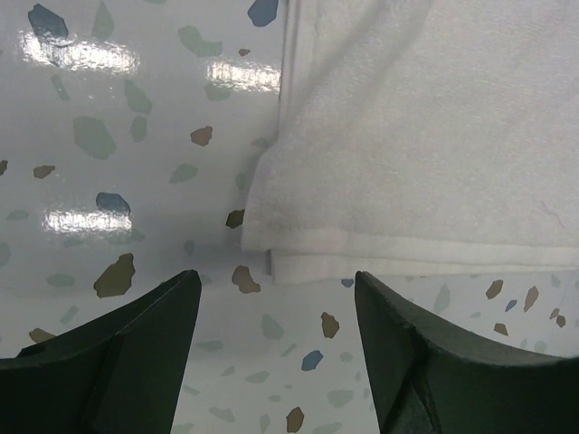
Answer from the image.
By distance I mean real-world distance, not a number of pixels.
### Give me the direct distance from the spot at pixel <382, 258> to the spot at pixel <384, 388>.
Just about 4.4 in.

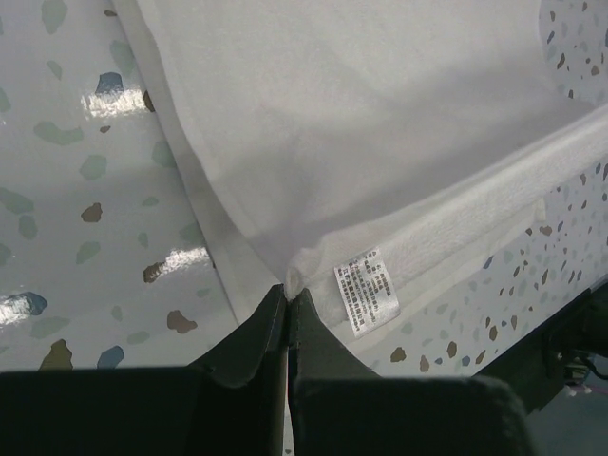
### Give me the direct distance from the spot at pixel <513, 389> to the spot at pixel <384, 312>.
Just about 15.5 in.

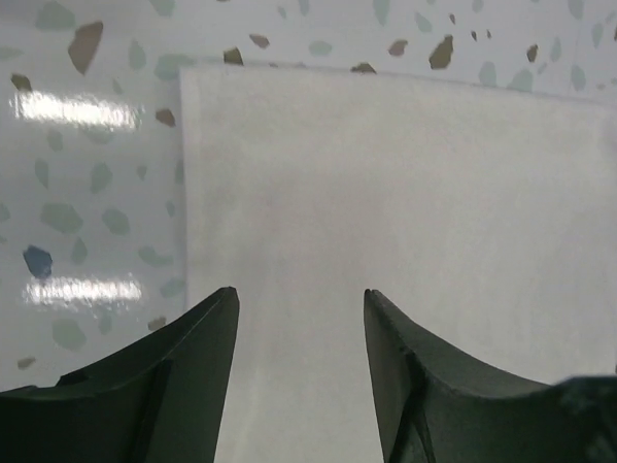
### Give me the direct distance from the spot at pixel <289, 403> to the spot at pixel <422, 97>.
Just about 8.7 in.

